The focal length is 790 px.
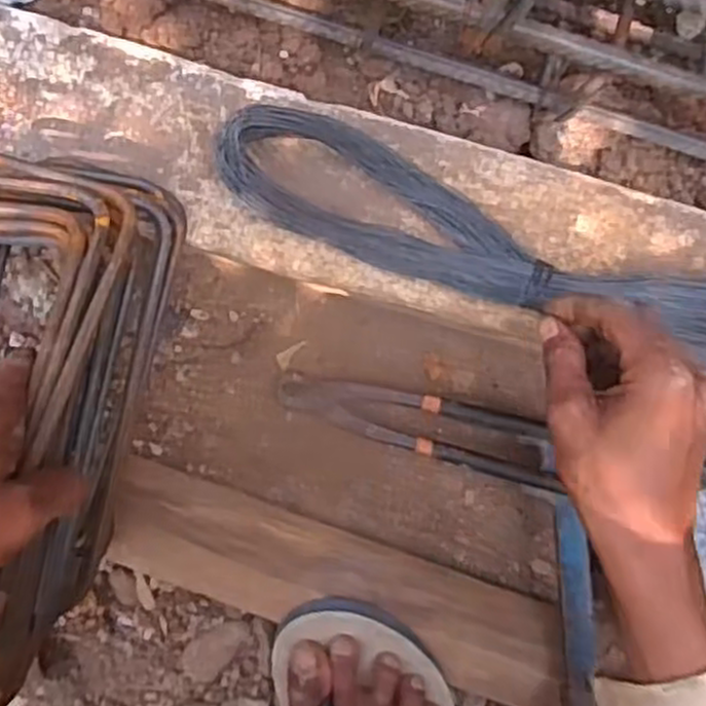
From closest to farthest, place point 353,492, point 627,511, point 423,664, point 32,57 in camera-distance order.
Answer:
point 627,511 < point 32,57 < point 423,664 < point 353,492

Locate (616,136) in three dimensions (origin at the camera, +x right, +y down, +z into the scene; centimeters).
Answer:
(18.7, -15.8, 56.4)

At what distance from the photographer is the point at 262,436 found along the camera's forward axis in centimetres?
60.2

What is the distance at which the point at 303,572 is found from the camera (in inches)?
21.95

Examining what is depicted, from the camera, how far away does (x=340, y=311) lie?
0.604 meters

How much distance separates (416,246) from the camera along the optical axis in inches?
20.00

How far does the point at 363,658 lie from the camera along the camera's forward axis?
1.798 feet

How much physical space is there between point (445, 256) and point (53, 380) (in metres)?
0.258

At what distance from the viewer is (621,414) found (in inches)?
16.07

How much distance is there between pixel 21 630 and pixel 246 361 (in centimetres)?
26.0

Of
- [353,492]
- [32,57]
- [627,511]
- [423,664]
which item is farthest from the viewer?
[353,492]

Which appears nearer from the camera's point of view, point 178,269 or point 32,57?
point 32,57

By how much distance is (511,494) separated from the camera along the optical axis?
0.618 m

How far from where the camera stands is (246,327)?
594mm

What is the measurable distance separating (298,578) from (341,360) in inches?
6.08

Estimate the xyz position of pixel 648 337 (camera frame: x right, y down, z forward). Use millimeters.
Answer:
(147, -11, 415)

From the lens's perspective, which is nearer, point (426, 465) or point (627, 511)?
point (627, 511)

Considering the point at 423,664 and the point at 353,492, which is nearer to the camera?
the point at 423,664

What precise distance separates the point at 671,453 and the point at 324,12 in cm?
38.1

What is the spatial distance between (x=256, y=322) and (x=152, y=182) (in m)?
0.135

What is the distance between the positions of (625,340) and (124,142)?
0.340 meters

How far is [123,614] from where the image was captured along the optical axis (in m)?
0.578

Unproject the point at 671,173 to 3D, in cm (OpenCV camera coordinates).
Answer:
(22.3, -13.0, 56.5)
